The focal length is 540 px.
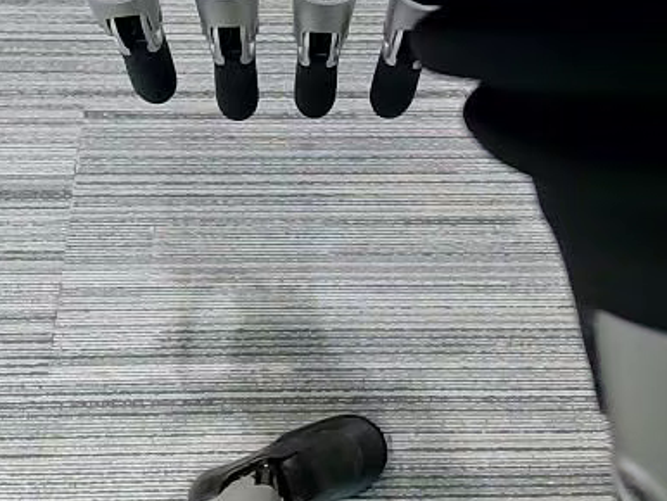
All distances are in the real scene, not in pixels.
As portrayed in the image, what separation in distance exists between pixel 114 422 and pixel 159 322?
9.9 cm

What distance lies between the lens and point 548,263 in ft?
1.952

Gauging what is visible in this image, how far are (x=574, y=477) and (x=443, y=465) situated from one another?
120mm

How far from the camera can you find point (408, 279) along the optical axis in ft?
1.872

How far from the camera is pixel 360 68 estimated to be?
2.099ft

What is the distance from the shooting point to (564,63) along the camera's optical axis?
64mm

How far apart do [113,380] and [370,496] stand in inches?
10.24

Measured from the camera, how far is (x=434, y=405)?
540 millimetres

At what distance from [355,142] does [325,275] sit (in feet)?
0.522

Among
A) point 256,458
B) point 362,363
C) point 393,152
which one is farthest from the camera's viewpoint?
point 393,152

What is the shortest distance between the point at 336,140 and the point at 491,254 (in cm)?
20.5

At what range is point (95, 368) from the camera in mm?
505

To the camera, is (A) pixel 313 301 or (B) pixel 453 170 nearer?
(A) pixel 313 301

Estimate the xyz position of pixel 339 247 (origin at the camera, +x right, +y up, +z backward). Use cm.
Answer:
(0.5, 0.3, -57.1)

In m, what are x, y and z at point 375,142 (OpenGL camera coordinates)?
(0.047, 0.122, -0.613)

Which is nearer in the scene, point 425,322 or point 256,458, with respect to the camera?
point 256,458

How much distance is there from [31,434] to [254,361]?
0.706 feet

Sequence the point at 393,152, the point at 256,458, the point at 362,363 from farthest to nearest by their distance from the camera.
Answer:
the point at 393,152 > the point at 362,363 > the point at 256,458

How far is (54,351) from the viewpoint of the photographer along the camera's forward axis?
19.86 inches

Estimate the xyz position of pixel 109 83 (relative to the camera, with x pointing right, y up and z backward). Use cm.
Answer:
(-26.0, 19.4, -59.3)

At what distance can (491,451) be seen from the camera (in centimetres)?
53.7

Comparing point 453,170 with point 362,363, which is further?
point 453,170

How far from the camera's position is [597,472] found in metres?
0.546
